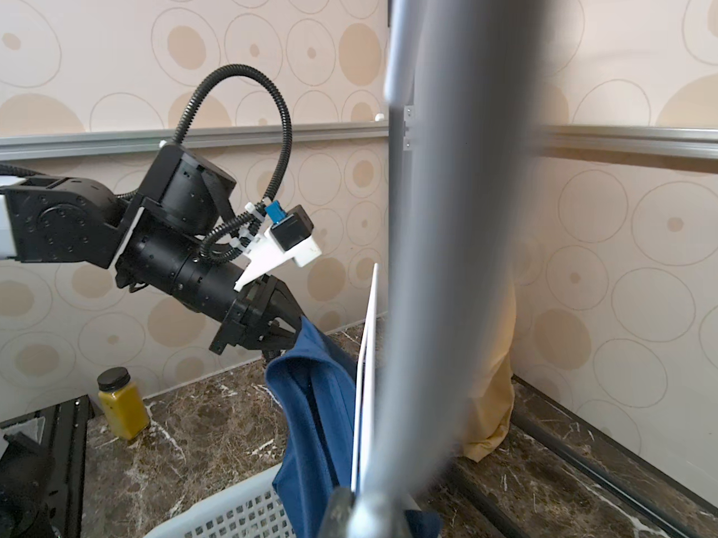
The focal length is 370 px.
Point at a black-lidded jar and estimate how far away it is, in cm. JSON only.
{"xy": [122, 405], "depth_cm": 58.7}
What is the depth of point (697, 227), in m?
0.47
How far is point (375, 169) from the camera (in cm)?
87.8
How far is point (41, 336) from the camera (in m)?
0.64
